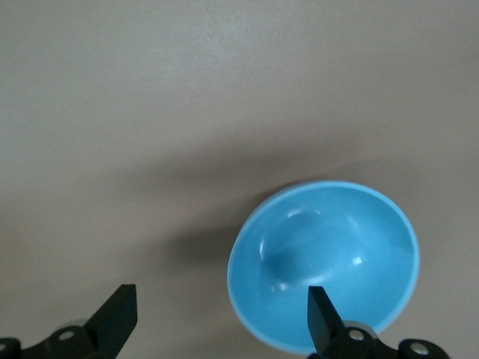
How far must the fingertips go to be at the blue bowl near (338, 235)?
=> Close to 125 mm.
